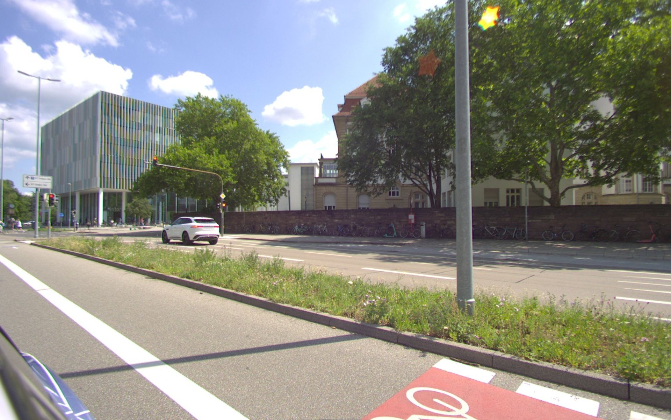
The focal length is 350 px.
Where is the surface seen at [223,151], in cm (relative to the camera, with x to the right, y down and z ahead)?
(-1155, -606, 3761)

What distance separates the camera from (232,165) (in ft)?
122

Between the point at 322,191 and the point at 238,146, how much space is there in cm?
1320

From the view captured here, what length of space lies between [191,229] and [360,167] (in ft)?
39.8

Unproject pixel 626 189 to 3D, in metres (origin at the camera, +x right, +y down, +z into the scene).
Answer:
(37.13, -2.40, 43.71)

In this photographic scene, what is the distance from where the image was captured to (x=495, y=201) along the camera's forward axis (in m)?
32.6

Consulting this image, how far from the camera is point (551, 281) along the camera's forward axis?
8.83 metres

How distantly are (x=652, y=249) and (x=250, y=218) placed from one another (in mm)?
30950

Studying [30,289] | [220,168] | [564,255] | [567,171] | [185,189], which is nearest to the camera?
[30,289]

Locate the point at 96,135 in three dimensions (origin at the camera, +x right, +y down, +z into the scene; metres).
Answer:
(-49.54, -14.98, 73.84)

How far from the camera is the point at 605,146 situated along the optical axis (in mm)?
28314

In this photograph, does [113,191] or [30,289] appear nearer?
[30,289]

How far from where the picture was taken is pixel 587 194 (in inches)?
1841

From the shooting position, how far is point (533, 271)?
36.1ft

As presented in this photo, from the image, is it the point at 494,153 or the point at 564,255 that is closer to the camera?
the point at 564,255

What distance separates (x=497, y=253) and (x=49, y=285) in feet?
57.0

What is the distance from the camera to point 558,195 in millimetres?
22907

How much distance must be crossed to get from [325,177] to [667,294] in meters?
46.5

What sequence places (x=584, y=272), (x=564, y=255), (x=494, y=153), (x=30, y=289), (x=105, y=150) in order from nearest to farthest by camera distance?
(x=30, y=289) < (x=584, y=272) < (x=564, y=255) < (x=494, y=153) < (x=105, y=150)

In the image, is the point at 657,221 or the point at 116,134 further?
the point at 116,134

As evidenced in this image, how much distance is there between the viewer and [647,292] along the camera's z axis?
7.36 meters

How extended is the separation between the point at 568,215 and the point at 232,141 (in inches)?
1324

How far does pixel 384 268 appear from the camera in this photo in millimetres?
10954
